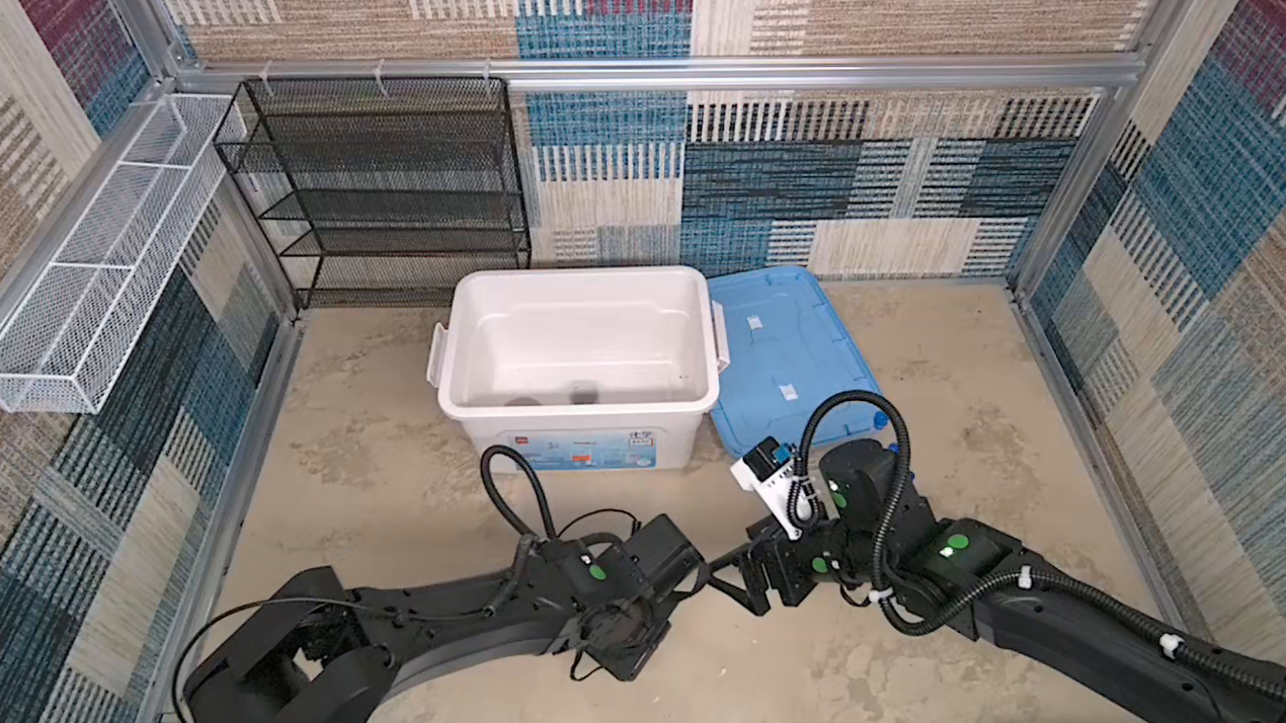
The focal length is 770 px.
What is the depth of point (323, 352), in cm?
117.3
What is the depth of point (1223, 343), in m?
0.870
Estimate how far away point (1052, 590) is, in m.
0.542
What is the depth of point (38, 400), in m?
0.672
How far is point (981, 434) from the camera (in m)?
1.059
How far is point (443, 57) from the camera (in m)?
0.969
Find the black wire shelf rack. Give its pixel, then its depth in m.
(362, 190), 1.122 m
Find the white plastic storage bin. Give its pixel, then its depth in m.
(555, 368), 1.120 m
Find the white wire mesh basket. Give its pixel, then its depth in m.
(70, 341), 0.717 m
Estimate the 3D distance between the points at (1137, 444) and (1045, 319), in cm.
27.8
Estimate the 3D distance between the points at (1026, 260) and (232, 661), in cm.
122.4
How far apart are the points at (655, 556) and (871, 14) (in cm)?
71.3
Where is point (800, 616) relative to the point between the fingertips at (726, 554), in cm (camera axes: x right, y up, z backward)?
5.7, -3.5, 9.1
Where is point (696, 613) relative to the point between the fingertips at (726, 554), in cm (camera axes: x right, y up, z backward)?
-2.2, -9.8, -11.3
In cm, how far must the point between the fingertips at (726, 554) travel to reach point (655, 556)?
15.9
